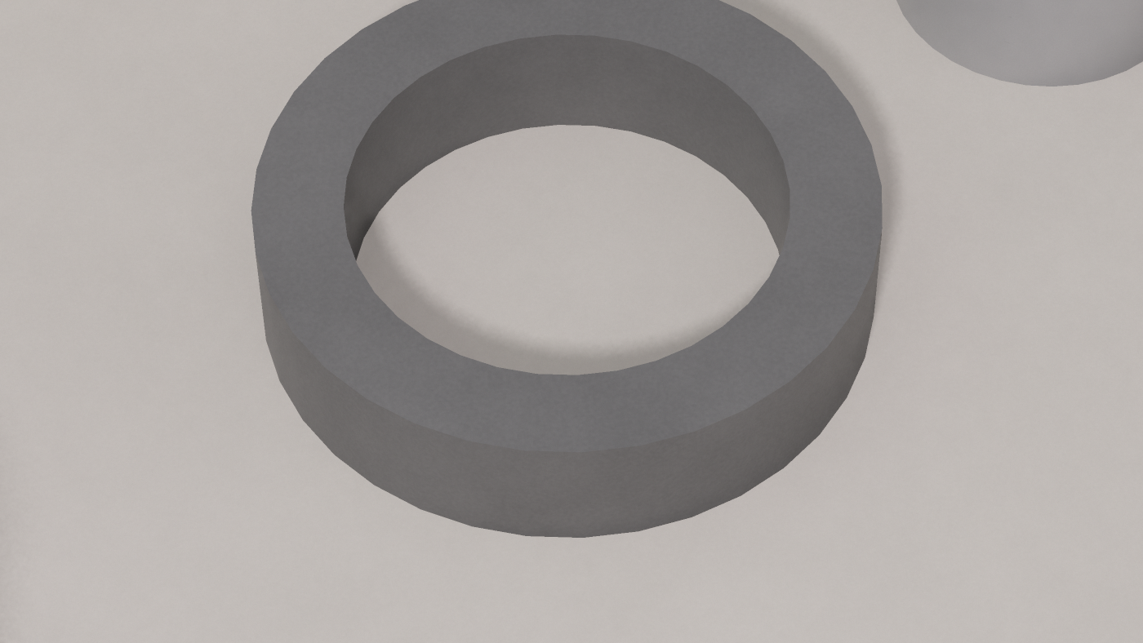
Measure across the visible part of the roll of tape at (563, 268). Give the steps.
Physical span: about 10.4 cm
Opposite edges: (257, 268), (878, 268)
Span in pixels = 878 - 257 = 621 px
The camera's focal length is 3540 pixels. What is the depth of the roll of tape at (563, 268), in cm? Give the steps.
Depth = focal length * physical span / span in pixels = 3540 * 10.4 / 621 = 59.3 cm
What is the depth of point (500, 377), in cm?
57.9
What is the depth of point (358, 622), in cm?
57.8
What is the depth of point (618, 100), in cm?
63.8
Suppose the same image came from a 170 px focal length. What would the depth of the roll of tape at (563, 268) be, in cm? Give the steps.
Depth = focal length * physical span / span in pixels = 170 * 10.4 / 621 = 2.8 cm
